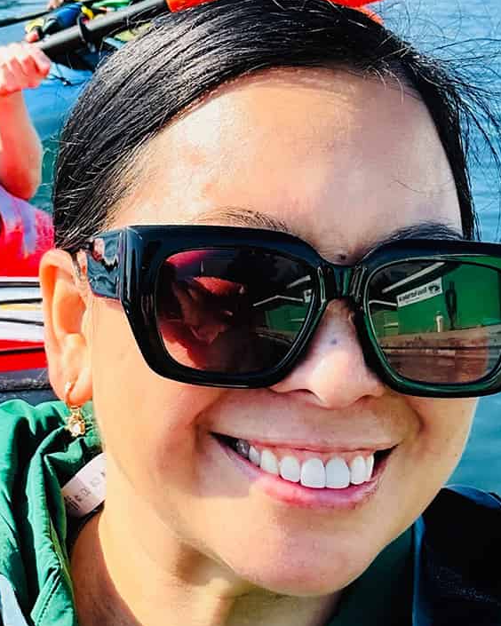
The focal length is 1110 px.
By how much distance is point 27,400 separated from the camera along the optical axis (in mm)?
2348

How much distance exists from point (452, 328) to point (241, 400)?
187 millimetres

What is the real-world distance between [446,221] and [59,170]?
0.40 meters

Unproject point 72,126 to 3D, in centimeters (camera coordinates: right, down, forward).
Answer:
(-18, -19, 109)

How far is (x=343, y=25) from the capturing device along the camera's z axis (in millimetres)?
973

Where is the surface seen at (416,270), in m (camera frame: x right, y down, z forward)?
(0.13, -0.04, 0.92)

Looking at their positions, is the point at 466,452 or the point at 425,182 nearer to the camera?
the point at 425,182

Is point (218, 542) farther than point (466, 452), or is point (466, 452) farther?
point (466, 452)

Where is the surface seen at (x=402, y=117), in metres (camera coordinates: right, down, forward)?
(0.13, -0.17, 0.96)

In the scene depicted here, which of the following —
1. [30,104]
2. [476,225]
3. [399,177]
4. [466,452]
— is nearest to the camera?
[399,177]

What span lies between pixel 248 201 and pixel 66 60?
20.1ft

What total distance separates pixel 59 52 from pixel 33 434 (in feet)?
5.65

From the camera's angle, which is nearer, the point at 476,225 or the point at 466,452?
the point at 476,225

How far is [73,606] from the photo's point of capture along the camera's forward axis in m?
1.03

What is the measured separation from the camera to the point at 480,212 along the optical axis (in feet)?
21.2

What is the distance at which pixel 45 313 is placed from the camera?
1156mm

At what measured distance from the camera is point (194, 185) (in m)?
0.93

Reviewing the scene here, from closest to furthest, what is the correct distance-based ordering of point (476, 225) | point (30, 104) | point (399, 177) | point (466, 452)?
1. point (399, 177)
2. point (476, 225)
3. point (466, 452)
4. point (30, 104)

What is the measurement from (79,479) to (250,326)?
1.30ft

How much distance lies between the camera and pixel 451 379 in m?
0.95

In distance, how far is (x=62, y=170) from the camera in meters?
1.12

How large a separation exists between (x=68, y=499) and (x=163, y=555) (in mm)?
219

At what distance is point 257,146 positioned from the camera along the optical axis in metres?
0.91
